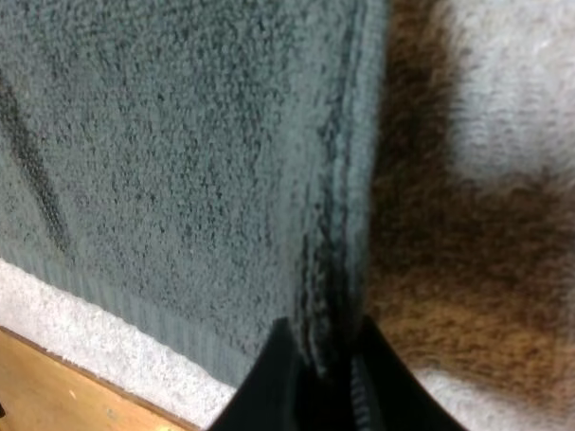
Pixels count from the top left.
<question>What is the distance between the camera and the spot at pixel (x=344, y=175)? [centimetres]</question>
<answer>10.8</answer>
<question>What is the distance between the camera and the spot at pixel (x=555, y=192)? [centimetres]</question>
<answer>9.1</answer>
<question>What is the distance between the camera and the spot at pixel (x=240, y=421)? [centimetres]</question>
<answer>7.3</answer>
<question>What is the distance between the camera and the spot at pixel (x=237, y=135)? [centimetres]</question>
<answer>12.7</answer>
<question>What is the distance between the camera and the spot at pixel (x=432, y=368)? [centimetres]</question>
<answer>12.4</answer>
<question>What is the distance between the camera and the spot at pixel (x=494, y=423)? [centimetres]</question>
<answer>12.1</answer>
